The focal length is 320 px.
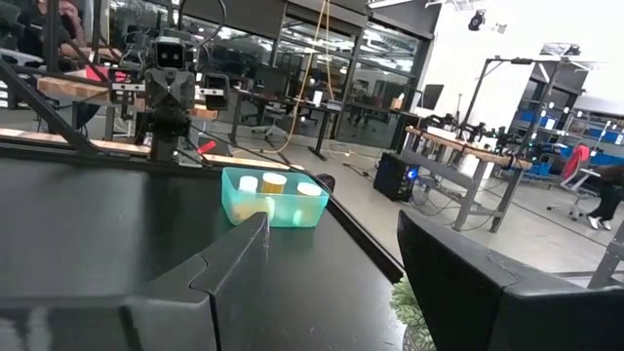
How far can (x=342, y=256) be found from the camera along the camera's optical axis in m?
0.523

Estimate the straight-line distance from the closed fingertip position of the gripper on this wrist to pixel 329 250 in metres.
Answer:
0.444

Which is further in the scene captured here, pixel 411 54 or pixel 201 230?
pixel 411 54

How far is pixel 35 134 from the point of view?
676 millimetres

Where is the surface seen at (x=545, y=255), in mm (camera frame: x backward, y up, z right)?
(-2947, -777, 2201)

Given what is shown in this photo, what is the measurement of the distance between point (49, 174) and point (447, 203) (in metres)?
3.719

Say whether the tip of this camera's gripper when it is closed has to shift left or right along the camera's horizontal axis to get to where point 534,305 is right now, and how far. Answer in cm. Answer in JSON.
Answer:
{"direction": "right", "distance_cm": 2.7}

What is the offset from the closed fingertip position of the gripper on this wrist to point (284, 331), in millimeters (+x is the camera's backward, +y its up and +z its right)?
(-230, -150, -38)

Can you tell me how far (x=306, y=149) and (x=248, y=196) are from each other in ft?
14.664

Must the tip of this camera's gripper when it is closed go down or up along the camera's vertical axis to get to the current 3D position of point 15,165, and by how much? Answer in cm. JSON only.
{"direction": "up", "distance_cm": 3.2}

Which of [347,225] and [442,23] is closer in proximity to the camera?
[347,225]

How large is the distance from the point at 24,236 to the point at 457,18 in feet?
18.681

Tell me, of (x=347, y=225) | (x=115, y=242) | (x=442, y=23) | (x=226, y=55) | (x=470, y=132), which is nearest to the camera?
(x=115, y=242)

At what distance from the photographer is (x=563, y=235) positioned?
371.6 cm

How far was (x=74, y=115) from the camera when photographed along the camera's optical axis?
4.791ft

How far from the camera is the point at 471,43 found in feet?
15.656

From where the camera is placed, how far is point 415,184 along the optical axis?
3666 mm

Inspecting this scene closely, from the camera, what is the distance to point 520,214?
164.56 inches

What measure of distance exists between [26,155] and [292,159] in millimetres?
3611

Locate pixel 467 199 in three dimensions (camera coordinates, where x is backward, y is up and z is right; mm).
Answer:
(-3089, -258, 1532)

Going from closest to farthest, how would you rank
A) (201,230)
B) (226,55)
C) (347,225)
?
(201,230) < (347,225) < (226,55)

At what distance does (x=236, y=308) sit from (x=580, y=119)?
6.762 metres

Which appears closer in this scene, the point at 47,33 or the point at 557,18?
the point at 47,33

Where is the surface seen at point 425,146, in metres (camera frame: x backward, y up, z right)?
(-3.777, 0.311, 1.370)

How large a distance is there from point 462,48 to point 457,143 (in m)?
2.437

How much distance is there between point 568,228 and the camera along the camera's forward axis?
4041mm

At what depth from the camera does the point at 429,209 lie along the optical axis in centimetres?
348.7
